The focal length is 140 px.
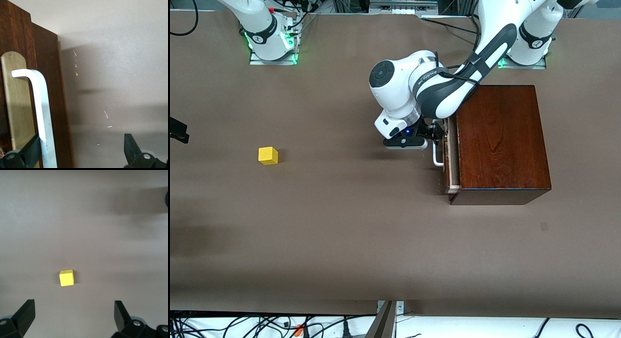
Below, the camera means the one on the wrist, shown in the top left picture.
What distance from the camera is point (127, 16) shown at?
0.778 feet

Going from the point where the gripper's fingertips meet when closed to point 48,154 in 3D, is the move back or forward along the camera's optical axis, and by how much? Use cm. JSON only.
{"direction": "back", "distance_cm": 3.1}

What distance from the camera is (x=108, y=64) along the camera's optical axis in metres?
0.256

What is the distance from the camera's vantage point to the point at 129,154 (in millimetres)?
123

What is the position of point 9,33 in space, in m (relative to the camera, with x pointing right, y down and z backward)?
(-0.083, -0.057, -0.157)

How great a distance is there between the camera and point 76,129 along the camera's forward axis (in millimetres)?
292

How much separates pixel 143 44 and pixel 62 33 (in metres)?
0.166

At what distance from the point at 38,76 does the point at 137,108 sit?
18.1 centimetres

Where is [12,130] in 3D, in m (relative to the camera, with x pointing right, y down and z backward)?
(-0.073, 0.048, -0.142)

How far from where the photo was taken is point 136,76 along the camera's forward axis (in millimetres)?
237

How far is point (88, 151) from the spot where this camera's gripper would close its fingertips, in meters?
0.143

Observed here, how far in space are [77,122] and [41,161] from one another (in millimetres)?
136

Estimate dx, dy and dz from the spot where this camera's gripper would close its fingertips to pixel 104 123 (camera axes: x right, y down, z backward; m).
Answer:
(0.041, 0.014, -0.102)

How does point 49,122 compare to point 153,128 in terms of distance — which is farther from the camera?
point 153,128

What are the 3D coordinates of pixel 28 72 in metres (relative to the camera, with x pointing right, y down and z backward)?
(-0.056, -0.011, -0.140)

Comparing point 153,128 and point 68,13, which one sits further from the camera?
point 68,13

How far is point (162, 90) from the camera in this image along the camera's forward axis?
0.221m

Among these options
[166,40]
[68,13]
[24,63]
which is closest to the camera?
[24,63]

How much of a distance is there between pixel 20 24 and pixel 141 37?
18.7cm

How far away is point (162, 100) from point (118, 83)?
8.1 cm

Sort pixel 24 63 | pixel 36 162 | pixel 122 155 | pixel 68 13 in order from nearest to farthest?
pixel 36 162, pixel 24 63, pixel 122 155, pixel 68 13

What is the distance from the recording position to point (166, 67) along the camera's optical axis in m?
0.216

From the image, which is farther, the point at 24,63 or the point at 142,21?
the point at 142,21

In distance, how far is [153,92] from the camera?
0.744 ft

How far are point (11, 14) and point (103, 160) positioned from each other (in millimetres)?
287

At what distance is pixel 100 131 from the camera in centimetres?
27.0

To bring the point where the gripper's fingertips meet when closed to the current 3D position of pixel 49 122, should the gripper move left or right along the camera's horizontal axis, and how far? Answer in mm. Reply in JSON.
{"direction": "left", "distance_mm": 36}
